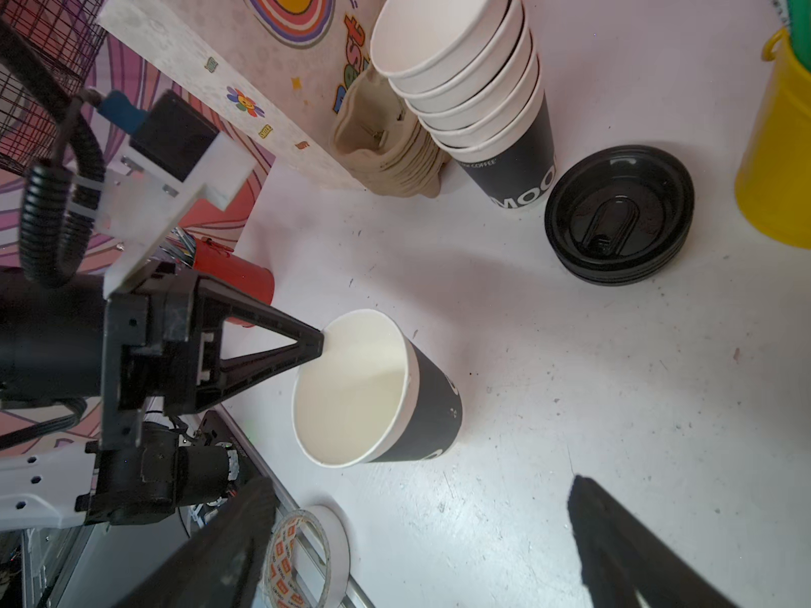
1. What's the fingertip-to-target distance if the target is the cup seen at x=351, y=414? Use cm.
15.9
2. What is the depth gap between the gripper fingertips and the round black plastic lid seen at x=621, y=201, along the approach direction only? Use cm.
20.0
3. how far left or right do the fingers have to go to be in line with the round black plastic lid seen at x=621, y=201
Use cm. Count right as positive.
14.9
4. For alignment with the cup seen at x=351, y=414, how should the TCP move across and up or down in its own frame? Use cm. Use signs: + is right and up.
[-5.2, -8.8]
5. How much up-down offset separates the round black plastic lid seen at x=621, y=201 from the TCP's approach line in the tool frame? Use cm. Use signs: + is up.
3.7
